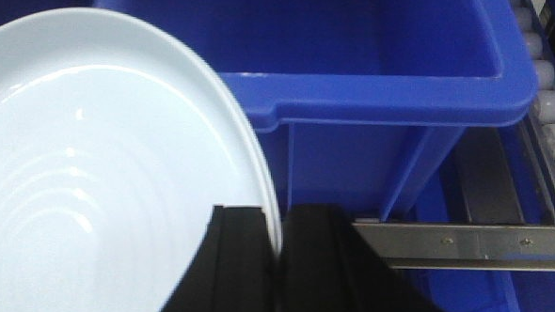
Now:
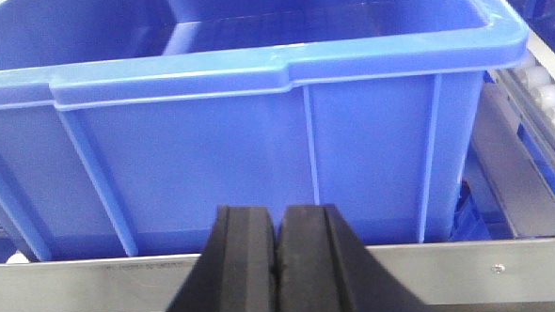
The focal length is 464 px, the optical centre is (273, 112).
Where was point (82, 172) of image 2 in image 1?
hidden
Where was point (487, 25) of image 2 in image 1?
[496, 76]
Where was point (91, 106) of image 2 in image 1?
hidden
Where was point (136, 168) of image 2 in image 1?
hidden
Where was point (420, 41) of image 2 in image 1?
[420, 91]
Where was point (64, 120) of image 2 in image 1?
hidden
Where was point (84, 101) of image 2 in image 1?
hidden
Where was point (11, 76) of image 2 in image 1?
out of view
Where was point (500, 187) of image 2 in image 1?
[465, 167]
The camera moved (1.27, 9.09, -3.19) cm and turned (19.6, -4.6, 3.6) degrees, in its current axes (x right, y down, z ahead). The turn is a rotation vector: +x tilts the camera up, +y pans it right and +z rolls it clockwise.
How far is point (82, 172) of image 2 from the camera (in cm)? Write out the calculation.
Same point in image 1: hidden, so can't triangulate
Depth ≈ 28.8 cm
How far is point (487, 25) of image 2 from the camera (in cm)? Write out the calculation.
Same point in image 1: (496, 76)
Lens distortion: small
Without the rotation = (496, 76) rotated by (-19.6, 4.6, -3.6) degrees = (553, 223)
Shift in y = 223 - 25 = 198 px
Pixels from centre = 223 - 112 = 111 px
Depth = (focal length * move down - pixels from centre * move ahead) / shift = (464 * 9.09 - 111 * (-3.19)) / 198 = (4217.76 - (-354.09)) / 198 = 4571.85 / 198 = 23.1 cm
